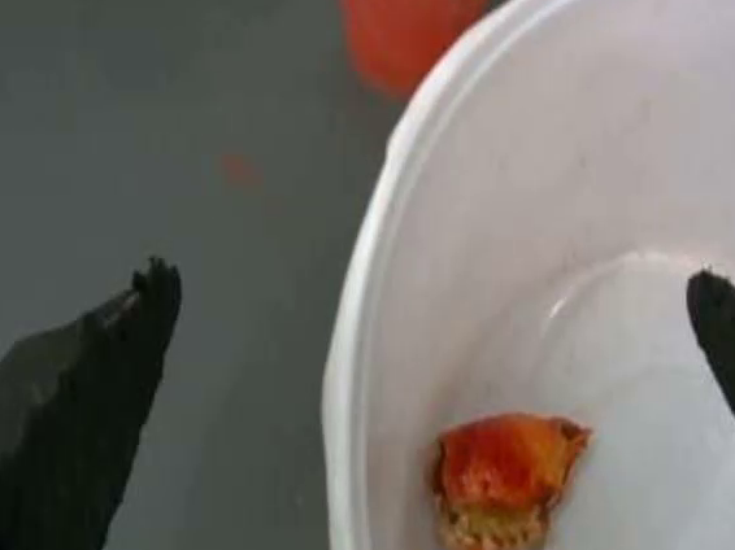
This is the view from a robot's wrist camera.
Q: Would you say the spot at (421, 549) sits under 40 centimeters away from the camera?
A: Yes
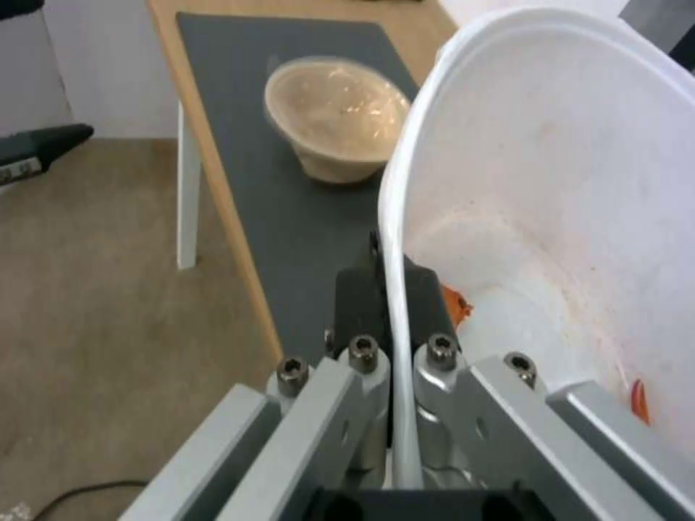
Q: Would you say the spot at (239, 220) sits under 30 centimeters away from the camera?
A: No
